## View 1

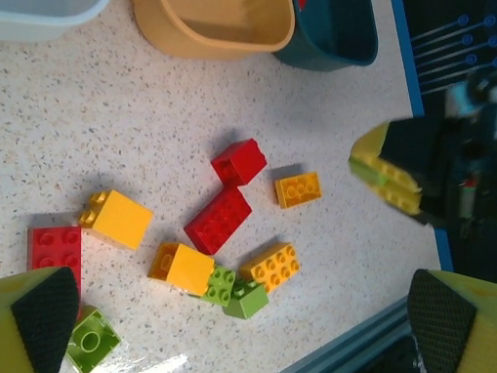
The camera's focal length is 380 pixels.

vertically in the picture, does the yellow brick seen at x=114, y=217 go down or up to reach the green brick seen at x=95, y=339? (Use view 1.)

Down

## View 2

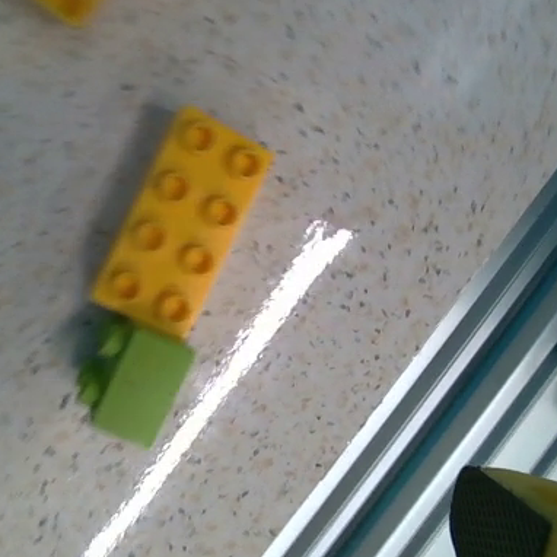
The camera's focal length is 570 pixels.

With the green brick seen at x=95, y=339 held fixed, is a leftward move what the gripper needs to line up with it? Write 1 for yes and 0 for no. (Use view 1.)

1

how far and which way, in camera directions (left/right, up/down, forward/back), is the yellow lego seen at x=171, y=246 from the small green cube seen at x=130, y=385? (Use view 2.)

1.1 cm to the right; 3.9 cm up; 0.9 cm forward

